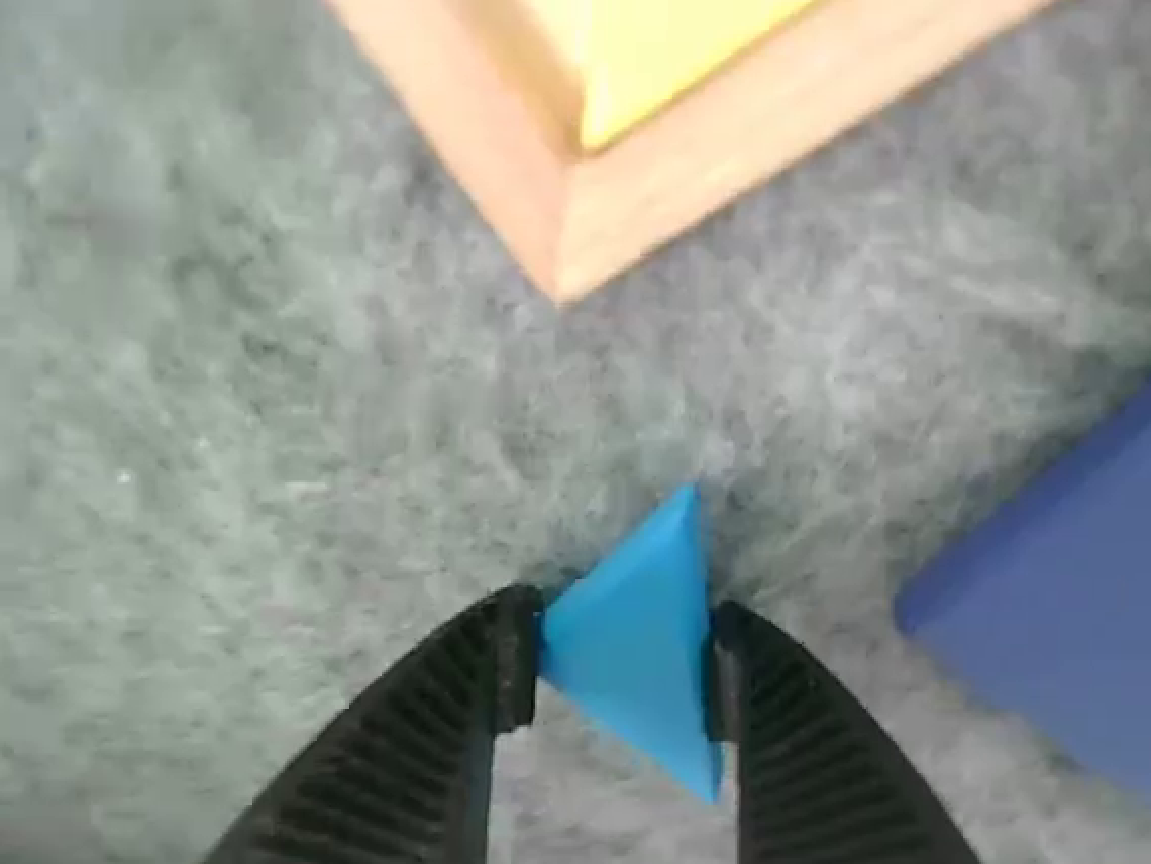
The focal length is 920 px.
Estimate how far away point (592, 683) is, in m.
0.12
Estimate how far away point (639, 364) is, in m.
0.11
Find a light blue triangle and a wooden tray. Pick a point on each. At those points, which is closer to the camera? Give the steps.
Light blue triangle: pixel (645, 653), depth ≈ 11.6 cm
Wooden tray: pixel (661, 180), depth ≈ 9.1 cm
Comparison: 9.1 < 11.6
Answer: wooden tray
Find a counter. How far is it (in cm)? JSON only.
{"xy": [198, 402], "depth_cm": 11.6}
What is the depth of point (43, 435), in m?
0.12
